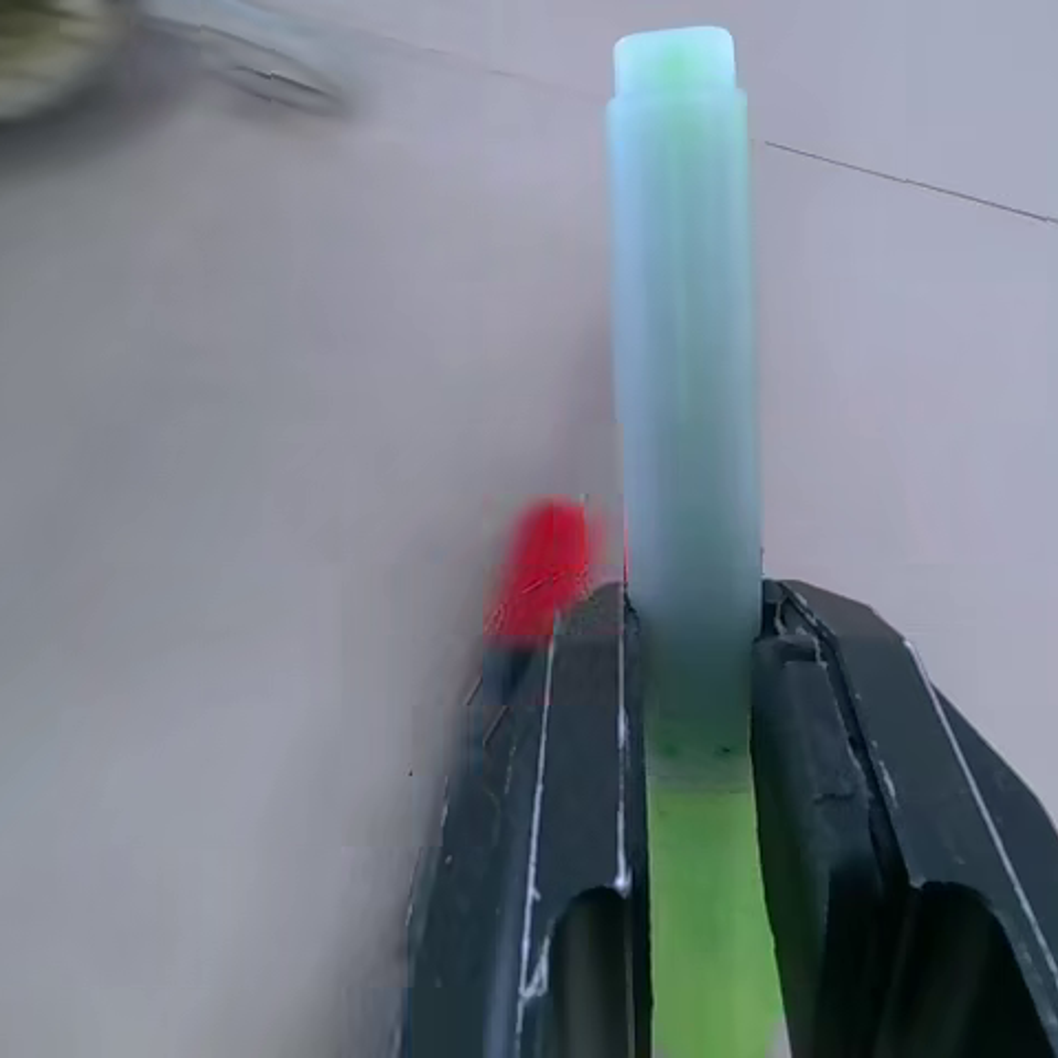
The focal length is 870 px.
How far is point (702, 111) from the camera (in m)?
0.079
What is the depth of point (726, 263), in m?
0.081
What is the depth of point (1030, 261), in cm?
23.9
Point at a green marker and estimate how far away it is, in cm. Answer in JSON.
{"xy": [684, 333], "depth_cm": 8.1}
